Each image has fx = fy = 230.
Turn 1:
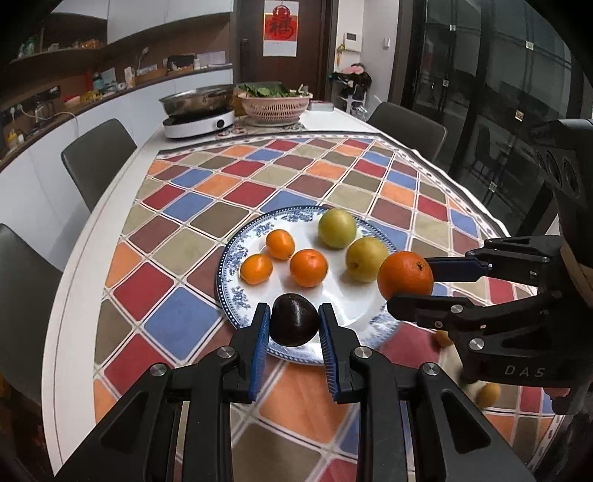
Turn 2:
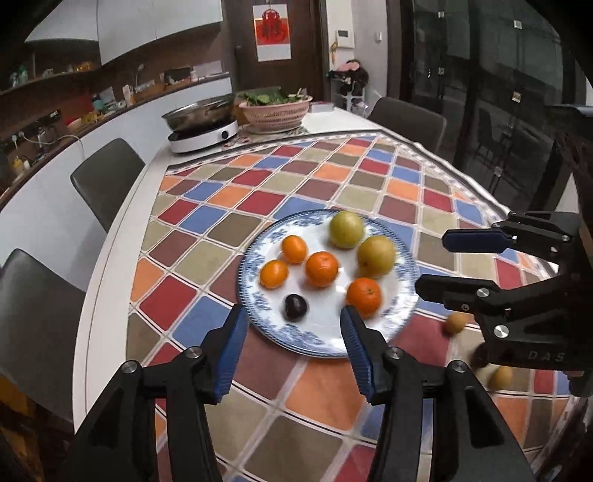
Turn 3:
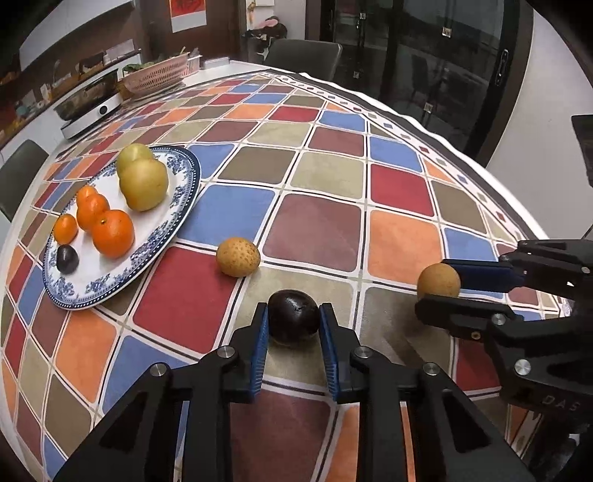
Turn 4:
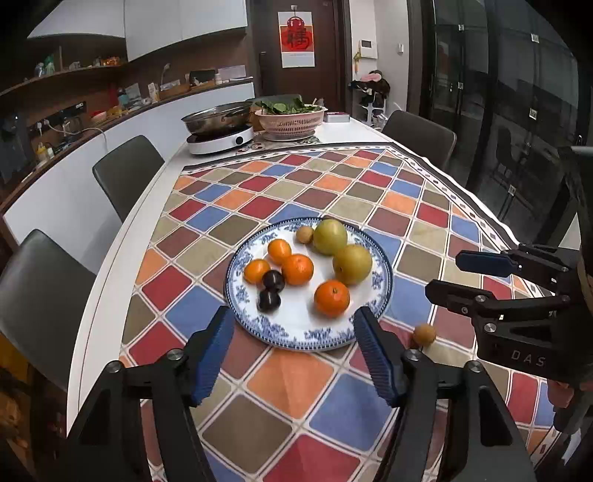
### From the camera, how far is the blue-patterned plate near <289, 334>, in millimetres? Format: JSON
{"estimate_mm": 233}

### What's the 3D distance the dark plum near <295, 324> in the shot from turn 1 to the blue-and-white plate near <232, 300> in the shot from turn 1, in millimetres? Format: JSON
{"estimate_mm": 127}

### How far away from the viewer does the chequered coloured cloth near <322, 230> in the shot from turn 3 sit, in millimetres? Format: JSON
{"estimate_mm": 172}

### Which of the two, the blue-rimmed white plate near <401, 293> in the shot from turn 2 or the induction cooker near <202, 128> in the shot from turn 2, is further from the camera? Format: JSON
{"estimate": "induction cooker"}

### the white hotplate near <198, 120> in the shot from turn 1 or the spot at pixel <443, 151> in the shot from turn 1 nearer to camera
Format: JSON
{"estimate": "white hotplate near <198, 120> in the shot from turn 1"}

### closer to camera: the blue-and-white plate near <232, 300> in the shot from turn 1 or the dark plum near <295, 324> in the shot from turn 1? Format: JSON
{"estimate": "dark plum"}

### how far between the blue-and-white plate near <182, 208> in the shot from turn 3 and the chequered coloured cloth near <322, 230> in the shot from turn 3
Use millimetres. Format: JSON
{"estimate_mm": 114}

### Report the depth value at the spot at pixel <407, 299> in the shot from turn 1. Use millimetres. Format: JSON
{"estimate_mm": 117}

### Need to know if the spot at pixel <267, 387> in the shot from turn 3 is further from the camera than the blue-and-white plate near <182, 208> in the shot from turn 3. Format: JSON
{"estimate": false}

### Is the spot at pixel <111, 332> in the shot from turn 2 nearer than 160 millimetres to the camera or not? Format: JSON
{"estimate": false}

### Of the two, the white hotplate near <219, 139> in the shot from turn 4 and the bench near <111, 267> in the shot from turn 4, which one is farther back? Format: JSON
{"estimate": "white hotplate"}

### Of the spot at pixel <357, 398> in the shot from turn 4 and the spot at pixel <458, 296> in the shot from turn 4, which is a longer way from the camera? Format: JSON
{"estimate": "spot at pixel <357, 398> in the shot from turn 4"}

